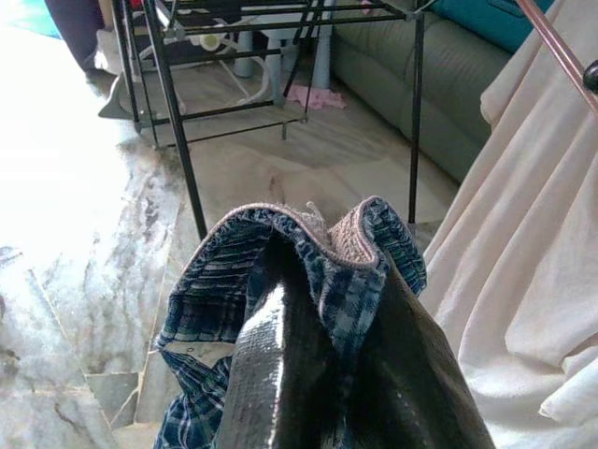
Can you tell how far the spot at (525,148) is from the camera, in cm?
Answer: around 39.5 cm
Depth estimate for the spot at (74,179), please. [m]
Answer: around 1.068 m
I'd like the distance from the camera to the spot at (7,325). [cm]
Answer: around 76.3 cm
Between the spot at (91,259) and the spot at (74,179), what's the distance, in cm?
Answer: around 31.1 cm
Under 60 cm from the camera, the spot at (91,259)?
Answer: nope
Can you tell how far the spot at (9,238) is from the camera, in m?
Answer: around 0.908 m
